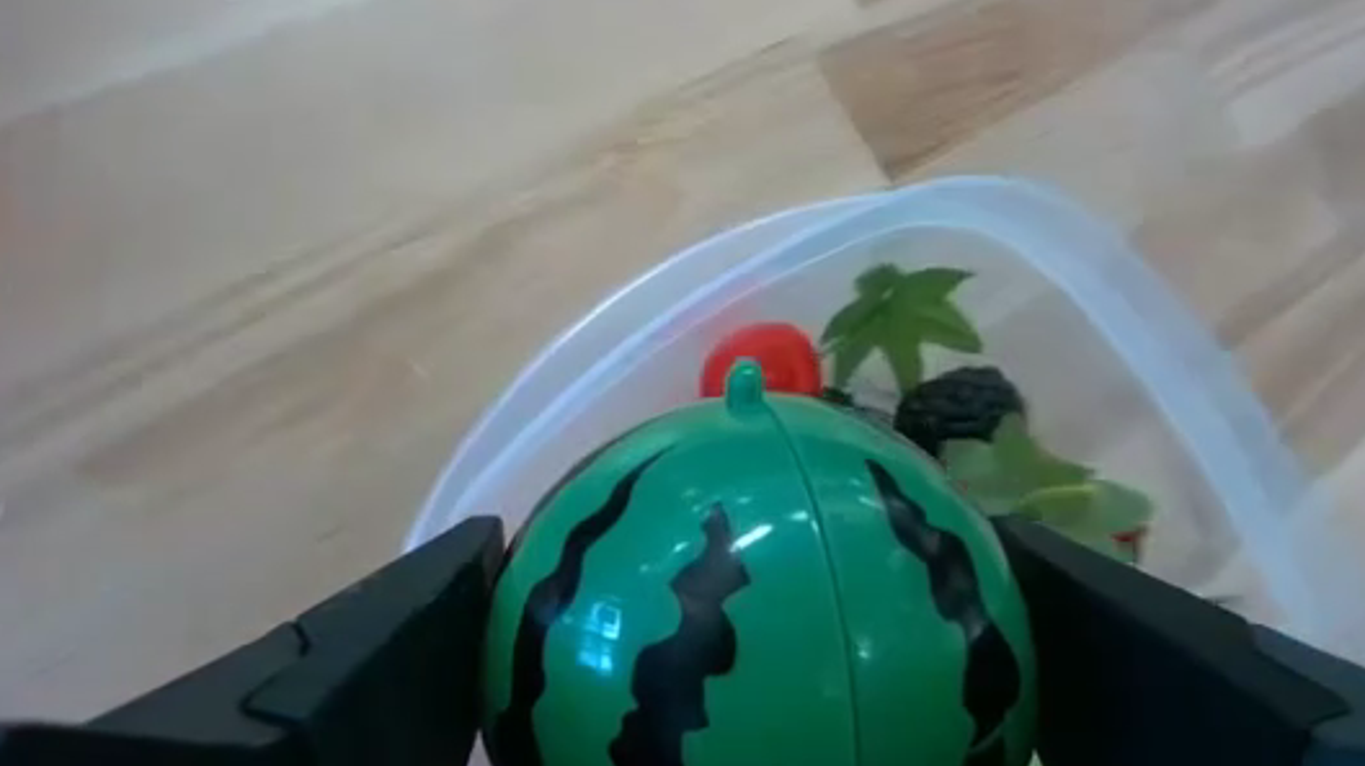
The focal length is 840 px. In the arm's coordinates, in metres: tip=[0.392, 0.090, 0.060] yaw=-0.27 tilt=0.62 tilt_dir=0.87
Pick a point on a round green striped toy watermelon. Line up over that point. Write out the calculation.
Round green striped toy watermelon: pixel (762, 653)
Spot straight below the gripper: (762, 561)
Offset right in the picture ~ -0.013 m
Offset up in the picture ~ -0.009 m
Picture right, in the arm's axes = (cos(yaw), sin(yaw)) = (cos(-0.27), sin(-0.27)) = (0.964, -0.267)
Picture up, in the arm's axes = (-sin(yaw), cos(yaw)) = (0.267, 0.964)
Move = offset right * picture right + offset up * picture up = -0.013 * (0.964, -0.267) + (-0.009) * (0.267, 0.964) = (-0.015, -0.005) m
Target = tip + move = (0.392, 0.090) + (-0.015, -0.005) = (0.377, 0.085) m
Distance to move = sqrt((-0.015)**2 + (-0.005)**2) = 0.016 m
Already lined up (within 0.02 m)? 0.016 < 0.02, so yes
